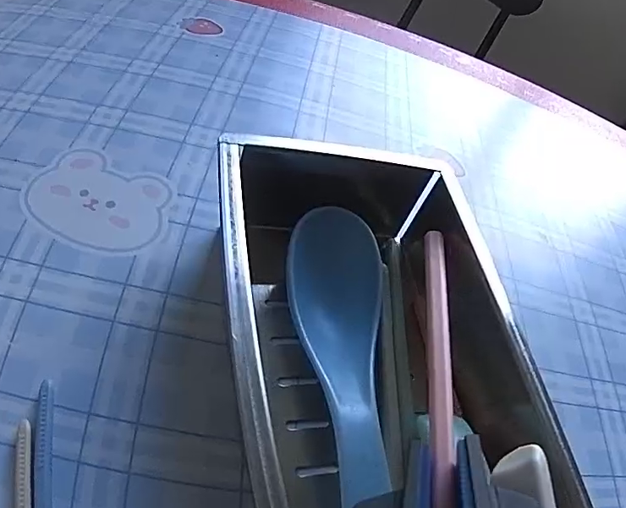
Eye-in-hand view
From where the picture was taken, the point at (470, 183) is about 11 inches away.
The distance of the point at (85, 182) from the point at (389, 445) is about 6 inches.
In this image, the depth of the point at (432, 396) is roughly 5 inches.
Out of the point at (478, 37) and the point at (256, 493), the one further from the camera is the point at (478, 37).
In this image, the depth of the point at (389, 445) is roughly 6 inches.
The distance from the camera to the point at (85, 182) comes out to 8 inches.
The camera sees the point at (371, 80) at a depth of 13 inches.
